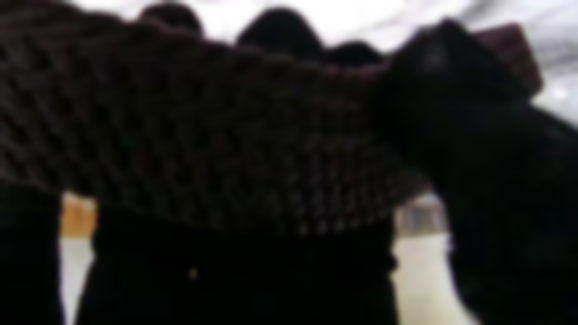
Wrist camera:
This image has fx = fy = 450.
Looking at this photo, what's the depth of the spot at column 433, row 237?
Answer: 296.6 cm.
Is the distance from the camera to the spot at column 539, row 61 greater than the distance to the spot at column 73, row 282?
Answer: No.
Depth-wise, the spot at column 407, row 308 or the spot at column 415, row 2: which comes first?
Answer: The spot at column 415, row 2.
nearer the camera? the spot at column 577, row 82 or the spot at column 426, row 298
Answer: The spot at column 577, row 82.
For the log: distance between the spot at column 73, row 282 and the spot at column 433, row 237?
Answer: 261.4 cm.
